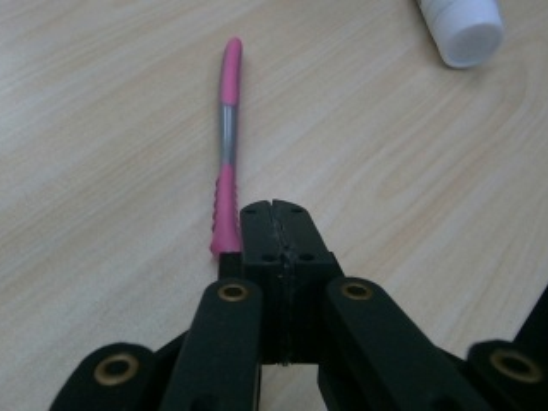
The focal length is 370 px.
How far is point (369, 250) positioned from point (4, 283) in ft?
0.445

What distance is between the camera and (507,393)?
0.055 metres

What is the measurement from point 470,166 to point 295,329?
0.443ft

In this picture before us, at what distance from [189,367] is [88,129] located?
0.141 m

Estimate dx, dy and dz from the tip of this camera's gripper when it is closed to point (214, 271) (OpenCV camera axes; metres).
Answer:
(-0.022, 0.017, 0.023)

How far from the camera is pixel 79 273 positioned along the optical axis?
0.425 feet

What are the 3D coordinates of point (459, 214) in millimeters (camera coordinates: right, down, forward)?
(77, 4, 162)

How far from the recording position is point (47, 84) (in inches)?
6.66

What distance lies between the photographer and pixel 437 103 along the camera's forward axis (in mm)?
193

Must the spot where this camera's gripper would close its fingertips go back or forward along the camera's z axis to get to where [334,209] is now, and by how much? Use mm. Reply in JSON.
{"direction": "forward", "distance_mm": 42}

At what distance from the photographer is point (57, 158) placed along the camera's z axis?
5.94 inches

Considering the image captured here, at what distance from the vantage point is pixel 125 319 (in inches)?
4.90

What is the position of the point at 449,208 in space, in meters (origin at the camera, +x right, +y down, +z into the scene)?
(0.073, 0.001, 0.163)

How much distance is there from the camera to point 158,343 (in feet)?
0.401

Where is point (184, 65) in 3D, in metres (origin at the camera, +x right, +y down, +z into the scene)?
(-0.046, -0.071, 0.185)

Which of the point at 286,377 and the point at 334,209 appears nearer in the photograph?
the point at 286,377

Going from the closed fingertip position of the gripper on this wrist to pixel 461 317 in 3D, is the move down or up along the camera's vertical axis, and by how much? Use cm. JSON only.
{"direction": "down", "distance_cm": 3.3}

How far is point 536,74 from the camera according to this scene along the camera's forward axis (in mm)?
211

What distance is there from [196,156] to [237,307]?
0.347 ft

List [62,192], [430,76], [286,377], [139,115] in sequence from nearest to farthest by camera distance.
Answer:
[286,377] < [62,192] < [139,115] < [430,76]

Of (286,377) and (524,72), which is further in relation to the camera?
(524,72)

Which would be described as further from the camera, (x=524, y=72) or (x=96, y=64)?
(x=524, y=72)

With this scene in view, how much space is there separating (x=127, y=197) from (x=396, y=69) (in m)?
0.152

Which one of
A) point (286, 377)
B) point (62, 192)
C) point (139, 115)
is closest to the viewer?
point (286, 377)

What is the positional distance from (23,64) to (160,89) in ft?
0.232

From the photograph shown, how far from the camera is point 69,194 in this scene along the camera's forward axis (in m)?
0.144

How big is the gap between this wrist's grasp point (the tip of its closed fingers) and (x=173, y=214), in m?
0.051
